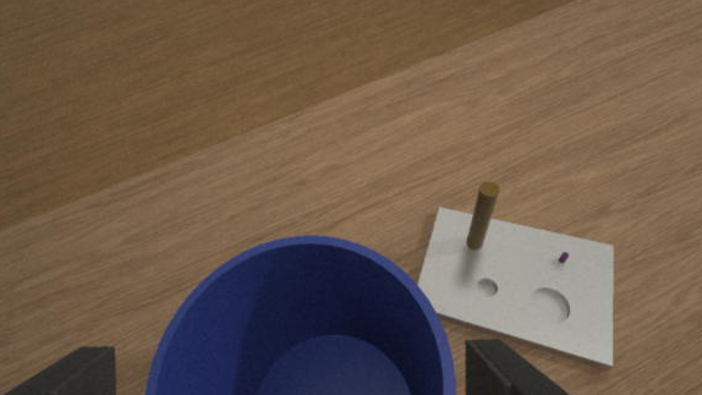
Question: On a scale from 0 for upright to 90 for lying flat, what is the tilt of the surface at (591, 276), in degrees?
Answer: 90

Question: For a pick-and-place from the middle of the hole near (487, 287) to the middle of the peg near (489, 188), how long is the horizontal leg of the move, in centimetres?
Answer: 3

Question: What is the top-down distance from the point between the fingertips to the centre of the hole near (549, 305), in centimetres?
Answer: 15

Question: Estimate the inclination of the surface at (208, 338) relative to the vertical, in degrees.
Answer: 2

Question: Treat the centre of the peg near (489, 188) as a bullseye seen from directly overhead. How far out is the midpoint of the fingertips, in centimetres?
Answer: 16

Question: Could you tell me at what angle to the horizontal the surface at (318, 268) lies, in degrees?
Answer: 88

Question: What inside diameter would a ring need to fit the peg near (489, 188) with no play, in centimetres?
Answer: 1

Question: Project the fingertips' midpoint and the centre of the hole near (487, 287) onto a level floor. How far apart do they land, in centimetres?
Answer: 13

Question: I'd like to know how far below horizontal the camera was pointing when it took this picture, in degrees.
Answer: 53

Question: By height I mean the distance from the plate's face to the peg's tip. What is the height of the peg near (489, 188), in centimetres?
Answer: 7

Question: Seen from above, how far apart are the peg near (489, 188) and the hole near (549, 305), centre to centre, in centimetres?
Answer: 6

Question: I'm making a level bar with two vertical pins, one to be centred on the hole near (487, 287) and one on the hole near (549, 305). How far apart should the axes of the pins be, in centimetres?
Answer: 4

